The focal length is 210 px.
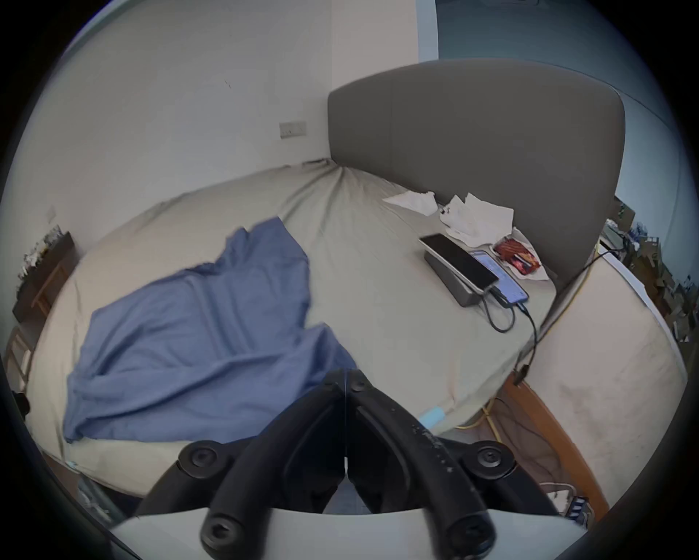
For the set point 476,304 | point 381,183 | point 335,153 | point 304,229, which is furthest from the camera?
point 335,153

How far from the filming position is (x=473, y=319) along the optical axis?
0.282m

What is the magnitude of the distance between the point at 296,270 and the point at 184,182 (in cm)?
129.0

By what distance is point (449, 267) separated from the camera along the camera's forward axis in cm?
32.2

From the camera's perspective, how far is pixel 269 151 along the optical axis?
44.18 inches

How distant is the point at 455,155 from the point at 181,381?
0.779 metres

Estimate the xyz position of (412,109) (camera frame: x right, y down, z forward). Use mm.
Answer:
(212, -581, 524)

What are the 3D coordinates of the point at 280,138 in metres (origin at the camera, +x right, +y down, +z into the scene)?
(-0.456, -0.928, 1.102)

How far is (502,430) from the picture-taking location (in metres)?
0.459

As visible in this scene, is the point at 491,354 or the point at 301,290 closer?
the point at 491,354

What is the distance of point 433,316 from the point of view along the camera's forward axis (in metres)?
0.291

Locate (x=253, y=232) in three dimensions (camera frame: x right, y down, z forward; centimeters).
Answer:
(-25.0, -12.4, 49.2)

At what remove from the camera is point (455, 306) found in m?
0.305

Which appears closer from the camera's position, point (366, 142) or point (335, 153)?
point (366, 142)

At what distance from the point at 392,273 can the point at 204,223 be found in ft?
2.096

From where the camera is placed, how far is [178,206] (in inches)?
31.45

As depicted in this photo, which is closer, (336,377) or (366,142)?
(336,377)

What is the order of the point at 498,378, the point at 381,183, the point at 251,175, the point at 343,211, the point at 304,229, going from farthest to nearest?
1. the point at 251,175
2. the point at 381,183
3. the point at 343,211
4. the point at 304,229
5. the point at 498,378

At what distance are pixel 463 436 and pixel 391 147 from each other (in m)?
1.090

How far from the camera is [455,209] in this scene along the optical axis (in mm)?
507

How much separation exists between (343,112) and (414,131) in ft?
1.978

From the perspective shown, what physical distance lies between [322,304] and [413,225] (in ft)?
1.090

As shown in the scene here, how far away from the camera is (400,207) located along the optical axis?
59.7 cm
